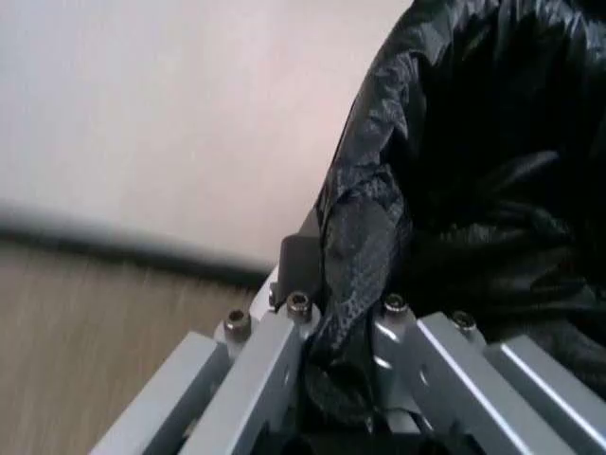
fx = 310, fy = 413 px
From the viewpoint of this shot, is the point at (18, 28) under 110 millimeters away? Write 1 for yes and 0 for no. 0
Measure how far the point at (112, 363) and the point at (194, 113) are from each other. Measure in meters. 0.247
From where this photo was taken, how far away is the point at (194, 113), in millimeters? 328
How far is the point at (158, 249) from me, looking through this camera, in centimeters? 44.1
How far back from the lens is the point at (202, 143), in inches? 13.7
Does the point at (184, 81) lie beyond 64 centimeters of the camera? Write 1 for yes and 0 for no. 0
